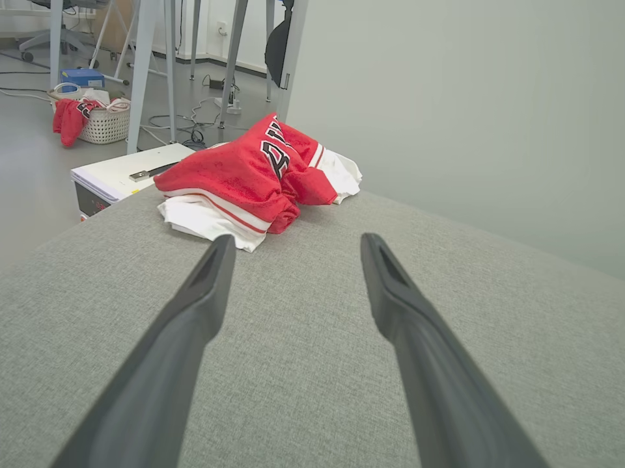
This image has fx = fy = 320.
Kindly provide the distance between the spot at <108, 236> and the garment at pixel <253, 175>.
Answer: 15.9 cm
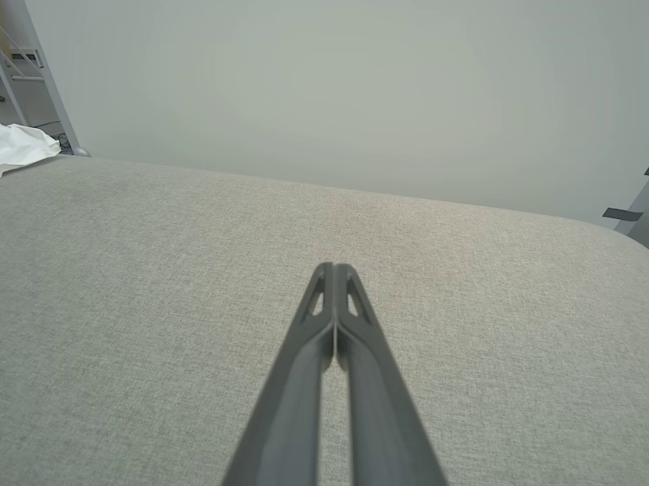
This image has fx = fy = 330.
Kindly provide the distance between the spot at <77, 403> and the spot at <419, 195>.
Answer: 60.8 cm
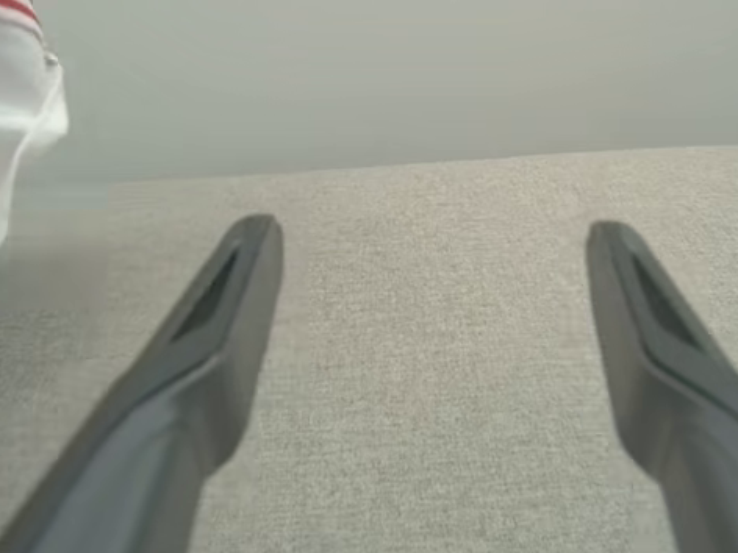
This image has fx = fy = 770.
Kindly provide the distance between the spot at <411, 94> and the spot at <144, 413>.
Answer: 61.3 cm
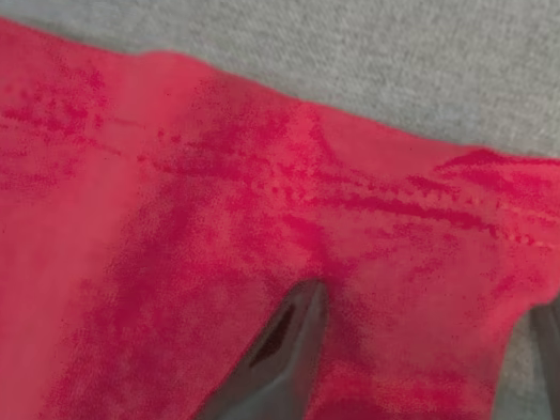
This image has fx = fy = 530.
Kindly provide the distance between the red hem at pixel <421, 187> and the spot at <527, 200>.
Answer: 2.1 cm
